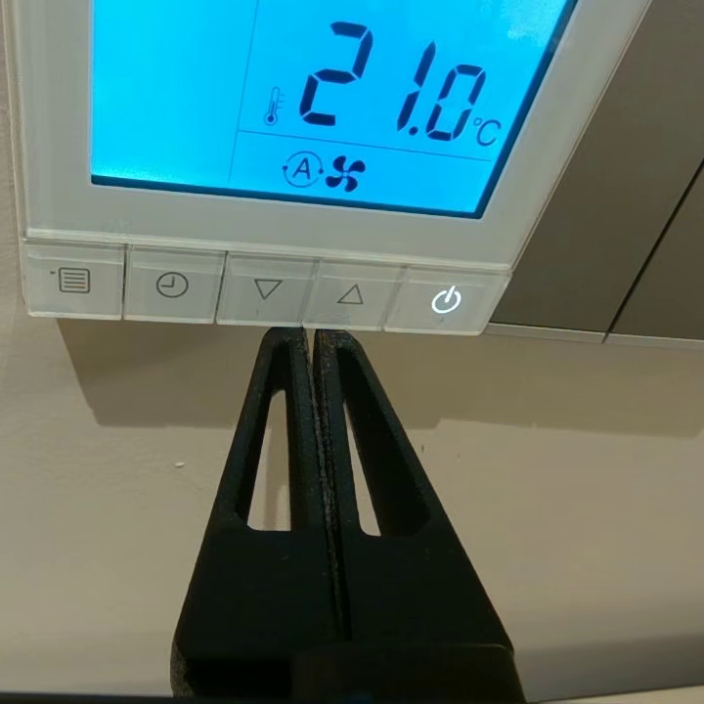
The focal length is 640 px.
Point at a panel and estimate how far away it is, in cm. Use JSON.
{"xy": [53, 117], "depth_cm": 9.1}
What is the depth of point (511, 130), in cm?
10.3
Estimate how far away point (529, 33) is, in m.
0.09
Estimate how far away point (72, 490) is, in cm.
16.4
